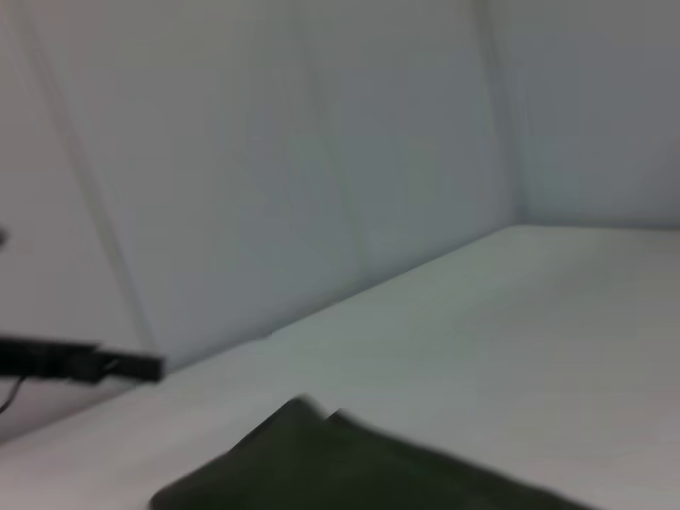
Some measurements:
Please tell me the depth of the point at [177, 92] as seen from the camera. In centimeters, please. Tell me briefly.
Estimated at 87.9 centimetres.

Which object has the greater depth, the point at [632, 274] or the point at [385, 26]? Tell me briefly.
My answer is the point at [385, 26].

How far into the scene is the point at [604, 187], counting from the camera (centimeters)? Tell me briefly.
Around 108.7 centimetres.

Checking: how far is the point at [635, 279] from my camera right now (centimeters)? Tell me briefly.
Estimated at 84.3 centimetres.

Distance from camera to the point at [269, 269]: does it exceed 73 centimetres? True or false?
true

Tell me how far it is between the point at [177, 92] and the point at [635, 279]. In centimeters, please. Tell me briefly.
Looks like 65.6 centimetres.

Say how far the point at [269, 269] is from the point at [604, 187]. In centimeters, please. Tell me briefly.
~57.5 centimetres

